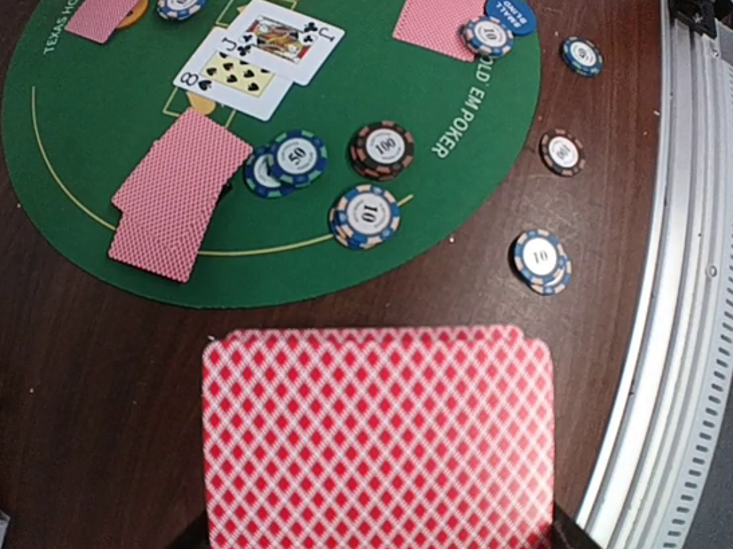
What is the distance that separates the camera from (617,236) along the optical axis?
317 millimetres

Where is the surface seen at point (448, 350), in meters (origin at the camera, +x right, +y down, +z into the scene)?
(0.014, 0.013, 0.076)

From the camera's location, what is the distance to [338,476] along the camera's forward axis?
0.070 meters

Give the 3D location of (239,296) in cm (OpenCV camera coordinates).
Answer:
(-8.3, 1.4, 28.5)

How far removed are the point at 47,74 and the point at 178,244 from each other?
0.224 m

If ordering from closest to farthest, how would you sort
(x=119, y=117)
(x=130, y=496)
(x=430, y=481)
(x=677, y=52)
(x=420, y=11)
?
1. (x=430, y=481)
2. (x=130, y=496)
3. (x=119, y=117)
4. (x=420, y=11)
5. (x=677, y=52)

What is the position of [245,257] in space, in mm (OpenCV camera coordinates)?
(-79, -11, 290)

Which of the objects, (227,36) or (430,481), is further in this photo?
(227,36)

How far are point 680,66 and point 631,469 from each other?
40.0cm

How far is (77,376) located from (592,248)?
39.1 cm

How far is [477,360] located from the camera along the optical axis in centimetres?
7.6

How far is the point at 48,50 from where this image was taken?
1.006 ft

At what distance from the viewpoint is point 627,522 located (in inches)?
10.88

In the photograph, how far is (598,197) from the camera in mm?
322

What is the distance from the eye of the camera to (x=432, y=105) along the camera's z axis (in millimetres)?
320

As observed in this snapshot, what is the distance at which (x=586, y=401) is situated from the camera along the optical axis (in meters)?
0.293

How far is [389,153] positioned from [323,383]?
0.248m

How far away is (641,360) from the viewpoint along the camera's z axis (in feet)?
0.988

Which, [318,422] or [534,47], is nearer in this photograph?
[318,422]

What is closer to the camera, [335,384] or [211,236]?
[335,384]

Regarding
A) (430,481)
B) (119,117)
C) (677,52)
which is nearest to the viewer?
(430,481)

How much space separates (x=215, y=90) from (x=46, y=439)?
0.289 m

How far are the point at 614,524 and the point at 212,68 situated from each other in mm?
472
